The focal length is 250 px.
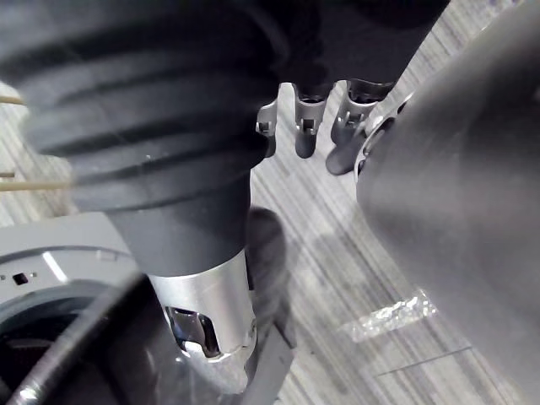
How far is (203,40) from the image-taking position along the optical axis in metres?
0.044

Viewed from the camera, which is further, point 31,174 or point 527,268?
point 31,174

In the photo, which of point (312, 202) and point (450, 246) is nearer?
point (450, 246)

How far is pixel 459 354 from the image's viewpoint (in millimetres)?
545

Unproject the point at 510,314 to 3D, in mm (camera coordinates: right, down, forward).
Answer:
(131, 54, 133)

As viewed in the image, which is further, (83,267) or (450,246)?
(83,267)

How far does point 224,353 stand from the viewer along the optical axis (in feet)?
0.256

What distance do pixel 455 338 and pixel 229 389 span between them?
64.9 centimetres

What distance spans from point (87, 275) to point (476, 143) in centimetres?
48.8

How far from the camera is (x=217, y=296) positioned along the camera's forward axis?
6.9 centimetres

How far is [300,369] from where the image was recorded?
2.292 feet

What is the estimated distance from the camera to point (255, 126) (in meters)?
0.063

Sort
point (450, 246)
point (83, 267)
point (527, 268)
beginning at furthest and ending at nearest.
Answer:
point (83, 267), point (450, 246), point (527, 268)

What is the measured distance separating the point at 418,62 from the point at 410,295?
1.562 feet

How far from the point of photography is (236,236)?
0.223ft

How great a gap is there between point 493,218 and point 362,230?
0.480m

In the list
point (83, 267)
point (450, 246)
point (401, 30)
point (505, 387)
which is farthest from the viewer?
point (505, 387)

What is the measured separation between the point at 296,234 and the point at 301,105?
20.27 inches

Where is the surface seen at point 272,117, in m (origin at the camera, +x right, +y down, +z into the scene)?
(0.006, -0.056, 0.152)

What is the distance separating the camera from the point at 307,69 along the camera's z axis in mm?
76

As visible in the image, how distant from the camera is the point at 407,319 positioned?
0.574 meters

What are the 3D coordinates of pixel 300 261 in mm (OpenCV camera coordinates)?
(98, 125, 648)

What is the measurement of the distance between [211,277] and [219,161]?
0.097 ft
